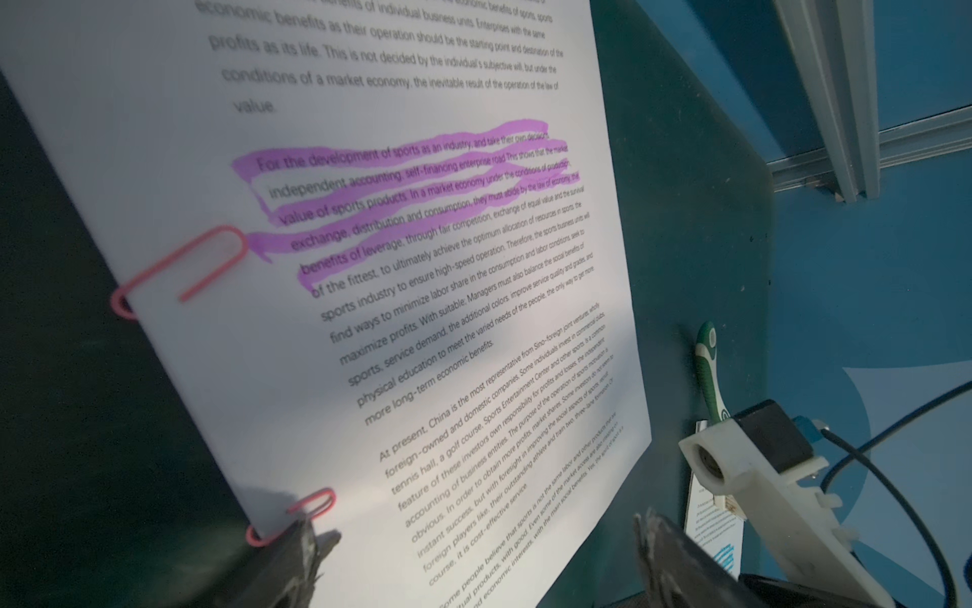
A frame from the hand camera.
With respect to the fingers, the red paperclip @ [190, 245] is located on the left.
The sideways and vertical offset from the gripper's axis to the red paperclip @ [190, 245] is 6.8 centimetres left and 6.9 centimetres up.
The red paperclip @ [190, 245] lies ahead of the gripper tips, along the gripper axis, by 1.7 centimetres.
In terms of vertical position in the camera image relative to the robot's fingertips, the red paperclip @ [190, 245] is further up.
